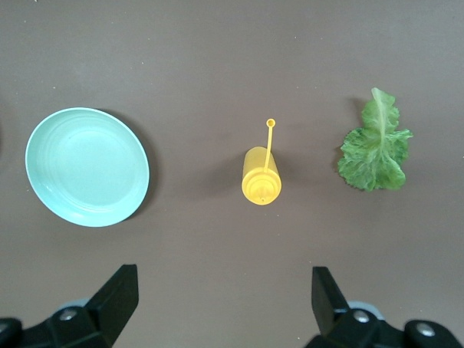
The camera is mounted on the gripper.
Projected onto the approach axis, the distance from the fingertips to the leaf at (376, 152) comes to 31 cm.
In the left-right direction, the leaf at (376, 152) is displaced from the claw by 22 cm right.
The arm's lateral step to align the jaws with the mint-green plate at (87, 163) is 25 cm left.
